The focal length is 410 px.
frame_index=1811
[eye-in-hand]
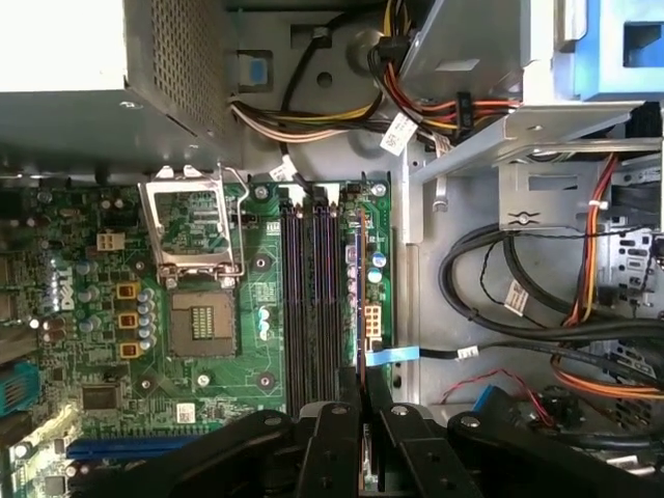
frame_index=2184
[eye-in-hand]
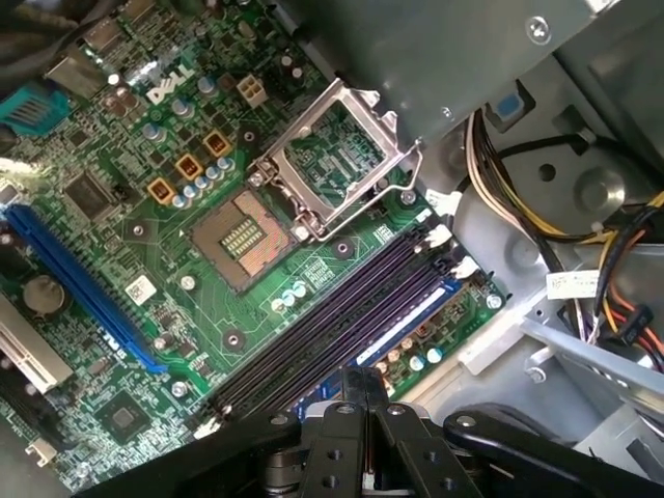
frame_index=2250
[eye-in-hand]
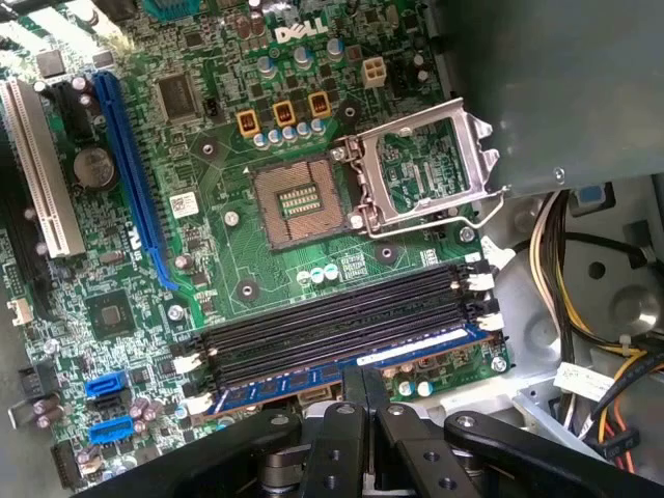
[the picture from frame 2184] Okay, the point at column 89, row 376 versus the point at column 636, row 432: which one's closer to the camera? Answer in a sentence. For the point at column 89, row 376 versus the point at column 636, row 432, closer to the camera is the point at column 636, row 432.
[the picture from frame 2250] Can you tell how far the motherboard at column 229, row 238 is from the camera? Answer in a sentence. The motherboard at column 229, row 238 is at a depth of 21.1 centimeters.
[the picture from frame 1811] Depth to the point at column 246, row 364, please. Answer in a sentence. The z-distance from the camera to the point at column 246, row 364 is 25.8 centimeters.
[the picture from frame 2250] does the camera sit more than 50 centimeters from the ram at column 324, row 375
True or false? false
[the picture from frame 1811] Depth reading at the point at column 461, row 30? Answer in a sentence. The range from the camera to the point at column 461, row 30 is 15.9 centimeters.
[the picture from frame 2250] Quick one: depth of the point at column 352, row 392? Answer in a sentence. The point at column 352, row 392 lies at roughly 13.9 centimeters from the camera.
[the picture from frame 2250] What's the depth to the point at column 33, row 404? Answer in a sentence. From where the picture was taken, the point at column 33, row 404 is about 20.5 centimeters away.
